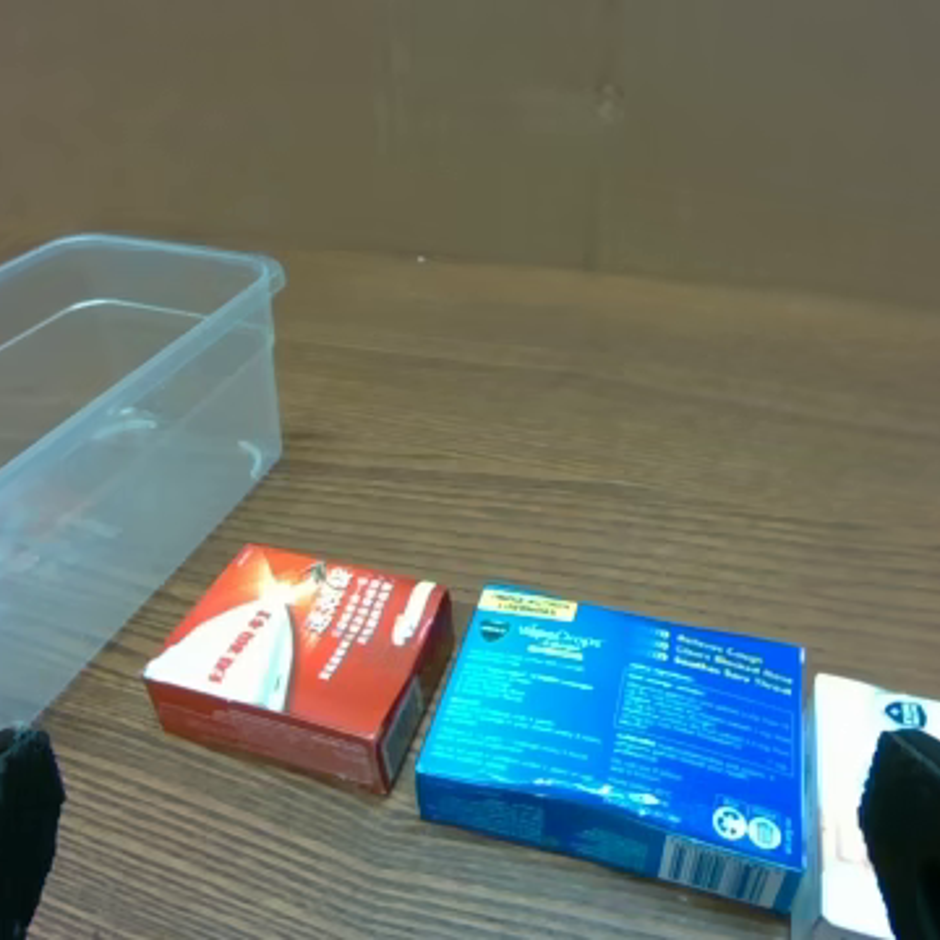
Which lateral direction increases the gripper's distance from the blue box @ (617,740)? Left
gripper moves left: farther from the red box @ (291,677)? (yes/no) No
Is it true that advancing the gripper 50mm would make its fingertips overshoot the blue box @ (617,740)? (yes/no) No
